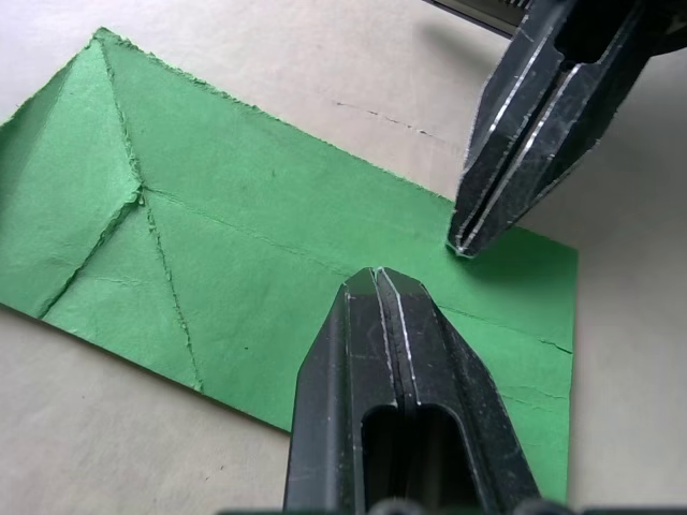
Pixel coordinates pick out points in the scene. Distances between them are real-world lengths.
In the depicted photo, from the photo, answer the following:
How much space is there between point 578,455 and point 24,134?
151mm

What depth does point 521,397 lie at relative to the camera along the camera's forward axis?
98 mm

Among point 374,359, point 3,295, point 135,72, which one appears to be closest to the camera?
point 374,359

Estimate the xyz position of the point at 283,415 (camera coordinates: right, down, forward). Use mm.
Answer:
(-12, 33, 87)

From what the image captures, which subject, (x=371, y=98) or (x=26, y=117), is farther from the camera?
(x=371, y=98)

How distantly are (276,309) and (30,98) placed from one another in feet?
0.275

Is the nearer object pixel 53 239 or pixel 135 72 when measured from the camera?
pixel 53 239

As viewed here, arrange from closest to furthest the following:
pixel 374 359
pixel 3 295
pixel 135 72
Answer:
pixel 374 359
pixel 3 295
pixel 135 72

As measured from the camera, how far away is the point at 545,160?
9.3cm

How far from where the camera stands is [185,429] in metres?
0.085

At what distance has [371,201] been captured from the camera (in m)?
0.114

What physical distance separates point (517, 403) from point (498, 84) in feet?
0.249

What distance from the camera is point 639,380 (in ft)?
0.343

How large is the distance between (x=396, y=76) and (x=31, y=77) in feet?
0.340

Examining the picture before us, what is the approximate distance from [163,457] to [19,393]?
0.104 feet

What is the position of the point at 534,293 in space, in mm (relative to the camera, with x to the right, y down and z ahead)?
(50, 10, 111)

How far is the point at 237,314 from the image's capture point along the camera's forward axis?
3.60 inches

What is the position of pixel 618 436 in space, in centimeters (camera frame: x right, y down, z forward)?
(6.5, 4.2, 9.9)

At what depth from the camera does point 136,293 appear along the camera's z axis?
90mm

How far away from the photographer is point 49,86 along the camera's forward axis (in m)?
0.108

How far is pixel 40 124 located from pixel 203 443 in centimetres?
8.6

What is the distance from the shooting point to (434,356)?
6.4 cm
